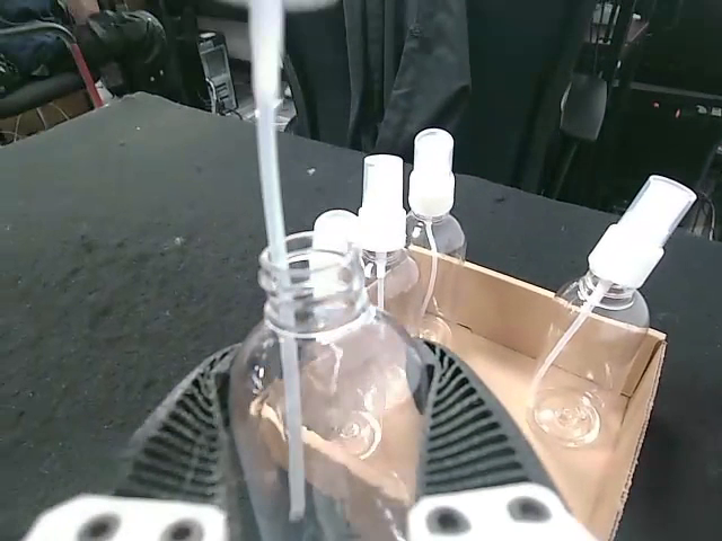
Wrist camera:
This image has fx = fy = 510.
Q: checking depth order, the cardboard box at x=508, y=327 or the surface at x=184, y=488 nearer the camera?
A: The surface at x=184, y=488 is nearer.
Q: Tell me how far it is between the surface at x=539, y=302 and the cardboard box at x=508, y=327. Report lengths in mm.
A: ~25 mm
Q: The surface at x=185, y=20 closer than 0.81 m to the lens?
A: No
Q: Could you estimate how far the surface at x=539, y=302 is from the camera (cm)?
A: Maybe 29.3 cm.
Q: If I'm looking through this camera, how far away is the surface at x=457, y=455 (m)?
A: About 0.088 m from the camera.
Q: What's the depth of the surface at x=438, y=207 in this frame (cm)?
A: Estimated at 24.7 cm.
